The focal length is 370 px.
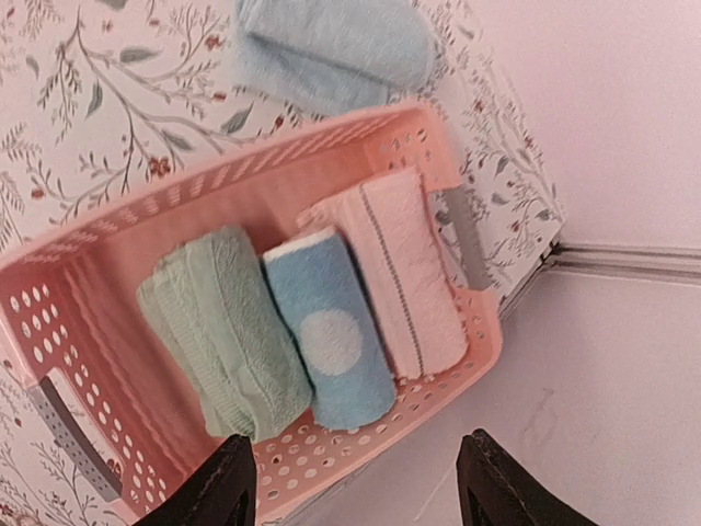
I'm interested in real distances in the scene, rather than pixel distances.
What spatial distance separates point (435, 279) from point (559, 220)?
28.7cm

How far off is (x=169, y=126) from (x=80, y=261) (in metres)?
0.11

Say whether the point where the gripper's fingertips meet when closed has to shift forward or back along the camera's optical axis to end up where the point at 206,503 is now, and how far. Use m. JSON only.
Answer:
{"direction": "back", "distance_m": 0.031}

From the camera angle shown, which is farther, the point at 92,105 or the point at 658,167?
the point at 658,167

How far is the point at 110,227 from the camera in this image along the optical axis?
188mm

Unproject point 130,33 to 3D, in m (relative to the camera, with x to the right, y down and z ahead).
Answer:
(-0.166, -0.169, 0.210)

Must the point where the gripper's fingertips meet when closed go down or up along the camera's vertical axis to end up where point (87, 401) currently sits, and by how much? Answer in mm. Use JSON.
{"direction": "down", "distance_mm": 35}

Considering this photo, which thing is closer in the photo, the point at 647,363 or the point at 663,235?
the point at 647,363

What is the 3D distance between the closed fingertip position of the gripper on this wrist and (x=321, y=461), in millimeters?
169

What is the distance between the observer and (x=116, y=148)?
8.53 inches

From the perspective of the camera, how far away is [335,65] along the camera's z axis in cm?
27.1

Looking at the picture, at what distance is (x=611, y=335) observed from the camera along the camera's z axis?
0.34 meters

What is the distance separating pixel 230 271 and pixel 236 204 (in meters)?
0.07

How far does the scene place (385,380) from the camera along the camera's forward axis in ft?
0.82

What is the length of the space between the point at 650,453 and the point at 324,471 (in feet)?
0.87

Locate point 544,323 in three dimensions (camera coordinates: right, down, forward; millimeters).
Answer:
(240, 79, 419)

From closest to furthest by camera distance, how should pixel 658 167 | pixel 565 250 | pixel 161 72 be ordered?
pixel 161 72 < pixel 658 167 < pixel 565 250

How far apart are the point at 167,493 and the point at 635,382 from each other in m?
0.41

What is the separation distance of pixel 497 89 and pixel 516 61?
1.73 inches

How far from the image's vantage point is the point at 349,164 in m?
0.30

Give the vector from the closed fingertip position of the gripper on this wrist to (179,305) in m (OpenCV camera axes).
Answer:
(-0.100, -0.027, 0.103)

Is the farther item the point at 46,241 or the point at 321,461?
the point at 321,461

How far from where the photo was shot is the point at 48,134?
0.626 feet

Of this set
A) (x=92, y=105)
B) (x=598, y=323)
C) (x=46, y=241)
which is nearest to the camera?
(x=46, y=241)

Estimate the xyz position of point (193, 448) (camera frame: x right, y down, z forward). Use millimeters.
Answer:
(-125, 148, 250)

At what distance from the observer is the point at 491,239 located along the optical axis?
1.246 ft

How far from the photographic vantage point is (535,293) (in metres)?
0.47
